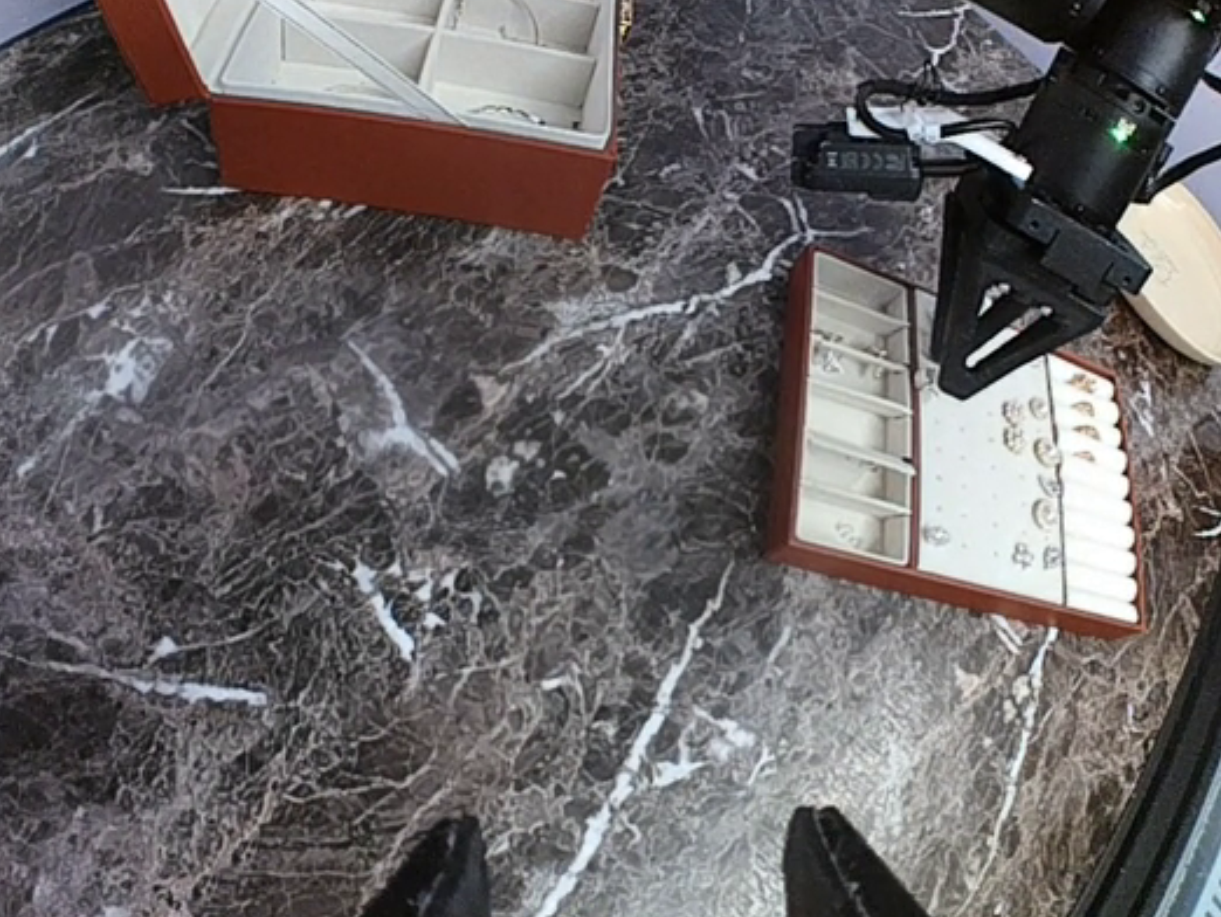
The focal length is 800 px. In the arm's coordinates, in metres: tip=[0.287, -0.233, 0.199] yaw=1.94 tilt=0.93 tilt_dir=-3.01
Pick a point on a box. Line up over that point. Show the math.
Box: at (985, 504)
Spot straight below the gripper: (479, 818)
Offset right in the picture ≈ 0.217 m
Offset up in the picture ≈ 0.127 m
Picture right, in the arm's axes = (cos(yaw), sin(yaw)) = (cos(1.94), sin(1.94)) = (-0.361, 0.933)
Picture up, in the arm's axes = (-sin(yaw), cos(yaw)) = (-0.933, -0.361)
Move = offset right * picture right + offset up * picture up = 0.217 * (-0.361, 0.933) + 0.127 * (-0.933, -0.361) = (-0.197, 0.157) m
Goal = tip + move = (0.287, -0.233) + (-0.197, 0.157) = (0.090, -0.076) m
Length of the move = sqrt((-0.197)^2 + 0.157^2) = 0.252 m
Lined up before the move (within 0.02 m)? 0.252 >= 0.02, so no
